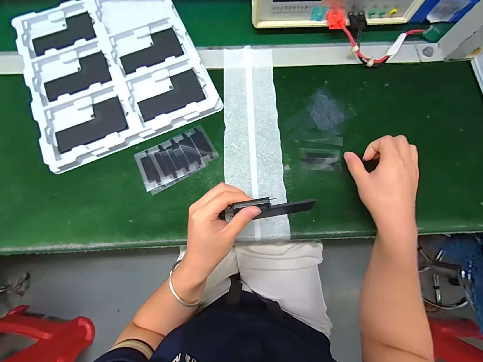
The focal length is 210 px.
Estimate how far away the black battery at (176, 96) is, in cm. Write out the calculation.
Edge pixels: (139, 107), (199, 83)
True span: about 11.0 cm
Apparent span = sqrt((199 - 139)^2 + (107 - 83)^2) = 65 px
Depth = focal length * true span / apparent span = 210 * 11.0 / 65 = 35.5 cm
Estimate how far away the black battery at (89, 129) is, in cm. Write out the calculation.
Edge pixels: (56, 138), (123, 112)
True span: about 11.6 cm
Apparent span = sqrt((123 - 56)^2 + (138 - 112)^2) = 72 px
Depth = focal length * true span / apparent span = 210 * 11.6 / 72 = 33.8 cm
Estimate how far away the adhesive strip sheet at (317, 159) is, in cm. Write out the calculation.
Edge pixels: (300, 158), (341, 161)
True span: about 6.5 cm
Apparent span = sqrt((341 - 300)^2 + (161 - 158)^2) = 41 px
Depth = focal length * true span / apparent span = 210 * 6.5 / 41 = 33.3 cm
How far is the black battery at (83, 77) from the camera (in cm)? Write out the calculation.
Edge pixels: (44, 87), (108, 65)
True span: about 11.5 cm
Apparent span = sqrt((108 - 44)^2 + (87 - 65)^2) = 68 px
Depth = focal length * true span / apparent span = 210 * 11.5 / 68 = 35.5 cm
